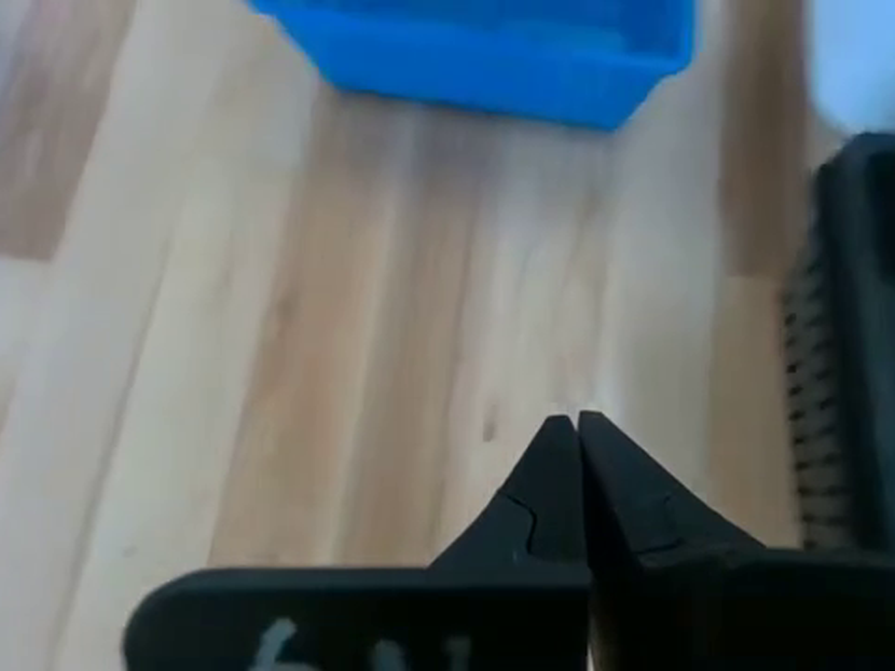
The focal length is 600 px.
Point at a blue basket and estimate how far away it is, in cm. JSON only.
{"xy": [545, 58], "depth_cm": 20.7}
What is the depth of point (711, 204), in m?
0.248
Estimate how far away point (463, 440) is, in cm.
22.5
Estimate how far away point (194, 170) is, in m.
0.250
